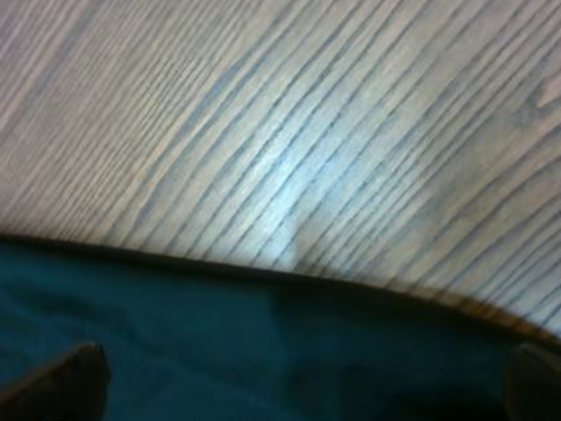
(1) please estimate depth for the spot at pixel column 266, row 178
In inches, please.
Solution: Approximately 8.5 inches
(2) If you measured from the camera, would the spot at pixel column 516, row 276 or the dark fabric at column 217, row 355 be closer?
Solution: The spot at pixel column 516, row 276
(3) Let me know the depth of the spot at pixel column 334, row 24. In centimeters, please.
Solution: Approximately 20.1 centimeters
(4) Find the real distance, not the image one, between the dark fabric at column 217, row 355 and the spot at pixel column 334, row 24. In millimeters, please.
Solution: Approximately 178 millimeters
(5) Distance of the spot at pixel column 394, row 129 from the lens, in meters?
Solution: Approximately 0.197 meters
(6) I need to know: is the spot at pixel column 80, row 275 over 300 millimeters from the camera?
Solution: No
